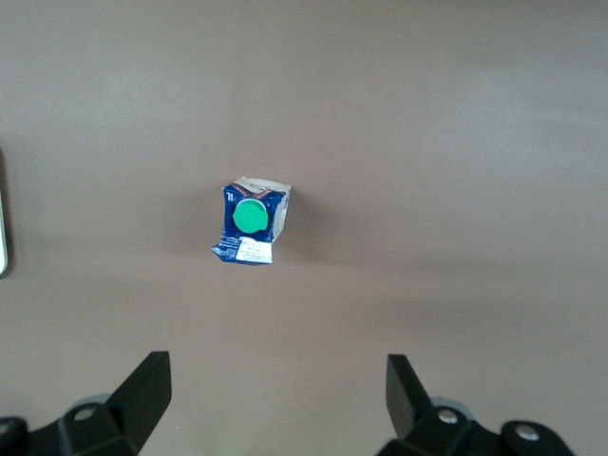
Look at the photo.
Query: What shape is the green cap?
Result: Round
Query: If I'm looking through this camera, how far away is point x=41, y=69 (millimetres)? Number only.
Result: 519
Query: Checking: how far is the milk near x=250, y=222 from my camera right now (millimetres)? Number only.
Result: 366
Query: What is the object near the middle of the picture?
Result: A drink carton
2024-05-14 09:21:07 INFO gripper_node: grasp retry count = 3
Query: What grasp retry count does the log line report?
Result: 3
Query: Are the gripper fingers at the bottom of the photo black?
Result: Yes
